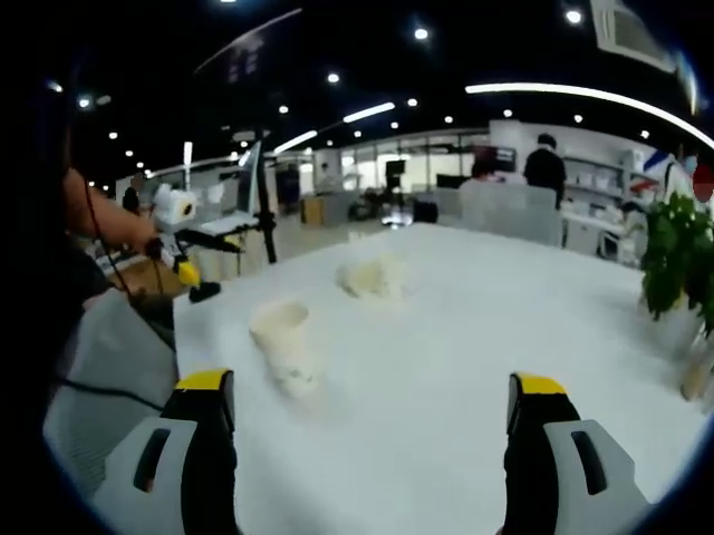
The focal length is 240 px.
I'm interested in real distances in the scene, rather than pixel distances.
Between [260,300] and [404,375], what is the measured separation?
1.192ft

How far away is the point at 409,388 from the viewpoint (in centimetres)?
25.5

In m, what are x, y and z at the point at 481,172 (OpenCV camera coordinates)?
(1.423, -1.253, 2.537)

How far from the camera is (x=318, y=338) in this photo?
1.183 ft

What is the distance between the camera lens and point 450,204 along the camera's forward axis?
7.804 ft

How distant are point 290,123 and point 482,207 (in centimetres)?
504.5

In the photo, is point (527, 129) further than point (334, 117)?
No

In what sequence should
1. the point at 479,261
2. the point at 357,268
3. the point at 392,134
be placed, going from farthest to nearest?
the point at 392,134
the point at 479,261
the point at 357,268

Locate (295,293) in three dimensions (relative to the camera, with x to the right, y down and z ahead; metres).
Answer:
(-0.167, 0.051, 0.521)

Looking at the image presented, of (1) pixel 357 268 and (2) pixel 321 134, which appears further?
(2) pixel 321 134

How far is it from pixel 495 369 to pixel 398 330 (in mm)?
166

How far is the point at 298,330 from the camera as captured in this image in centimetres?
21.6

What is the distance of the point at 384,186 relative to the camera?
17.429ft

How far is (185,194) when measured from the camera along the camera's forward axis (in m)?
0.297

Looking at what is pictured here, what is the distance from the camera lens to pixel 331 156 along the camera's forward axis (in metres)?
5.308

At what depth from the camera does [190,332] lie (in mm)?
360

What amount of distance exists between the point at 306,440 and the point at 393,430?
0.295ft

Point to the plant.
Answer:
(675, 263)
